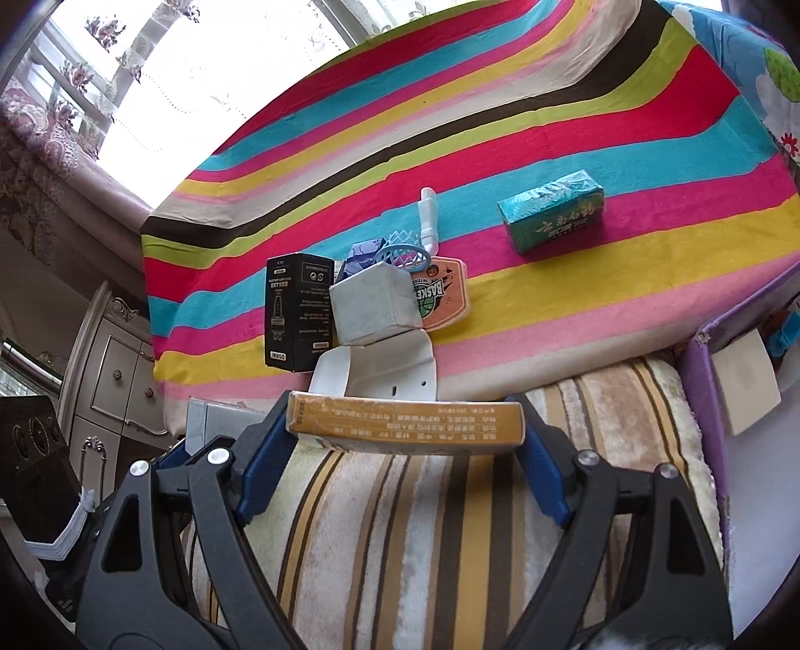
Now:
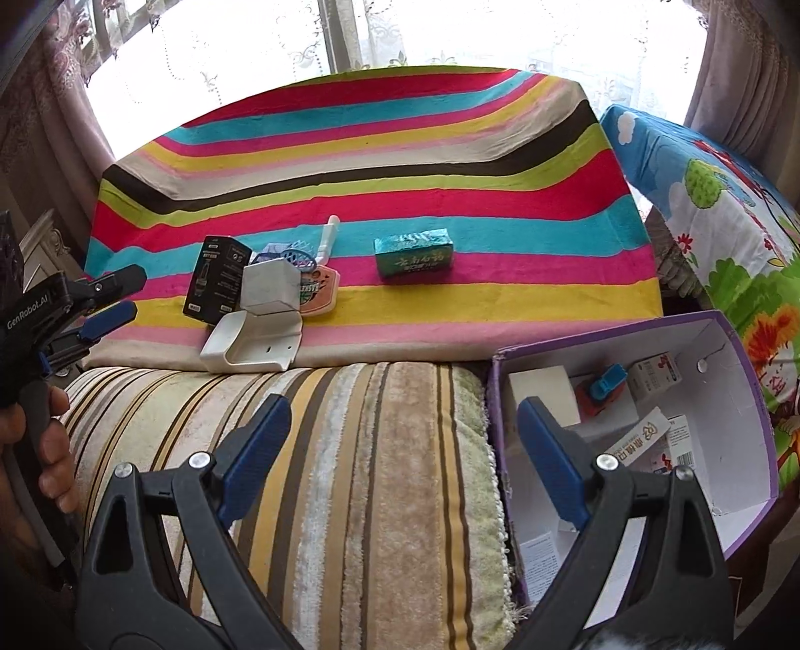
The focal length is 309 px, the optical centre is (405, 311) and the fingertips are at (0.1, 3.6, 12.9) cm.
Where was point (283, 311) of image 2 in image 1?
[401, 333]
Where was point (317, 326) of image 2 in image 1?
[453, 343]
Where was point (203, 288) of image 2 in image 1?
[282, 328]
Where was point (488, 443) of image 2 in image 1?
[706, 465]
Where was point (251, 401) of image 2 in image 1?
[403, 479]
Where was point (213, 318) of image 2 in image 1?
[307, 363]
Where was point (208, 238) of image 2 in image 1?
[273, 262]
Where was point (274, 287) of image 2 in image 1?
[381, 309]
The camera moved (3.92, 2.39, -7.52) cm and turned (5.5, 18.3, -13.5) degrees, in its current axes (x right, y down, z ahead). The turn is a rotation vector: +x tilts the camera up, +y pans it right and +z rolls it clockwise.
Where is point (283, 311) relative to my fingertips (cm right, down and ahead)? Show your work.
In image 1: (401, 333)
Lens distortion: small
Without the rotation = (401, 333) rotated by (-5.5, -18.3, 13.5) degrees = (289, 351)
Shift in y = 351 - 311 = 40 px
Pixels from centre = 351 - 311 = 40 px
Depth = (focal length * move down - pixels from centre * move ahead) / shift = (309 * 2.39 - 40 * (-7.52)) / 40 = (738.51 - (-300.8)) / 40 = 1039.31 / 40 = 26.0 cm
Right of the camera ~ -10.8 cm
Down from the camera ~ 0.0 cm
From the fingertips = (right, down, depth) - fingertips = (-10.8, 0.0, 26.0) - (0.1, 3.6, 12.9) = (-10.9, -3.6, 13.1) cm
Between the fingers? no
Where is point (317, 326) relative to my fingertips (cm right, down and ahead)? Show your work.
In image 1: (453, 343)
Lens distortion: small
Without the rotation = (453, 343) rotated by (-5.5, -18.3, 13.5) degrees = (342, 372)
Shift in y = 372 - 326 = 46 px
Pixels from centre = 372 - 311 = 61 px
Depth = (focal length * move down - pixels from centre * move ahead) / shift = (309 * 2.39 - 61 * (-7.52)) / 46 = (738.51 - (-458.72)) / 46 = 1197.23 / 46 = 26.0 cm
Right of the camera ~ -7.7 cm
Down from the camera ~ 1.3 cm
From the fingertips = (right, down, depth) - fingertips = (-7.7, 1.3, 26.0) - (0.1, 3.6, 12.9) = (-7.8, -2.3, 13.1) cm
Between the fingers? no
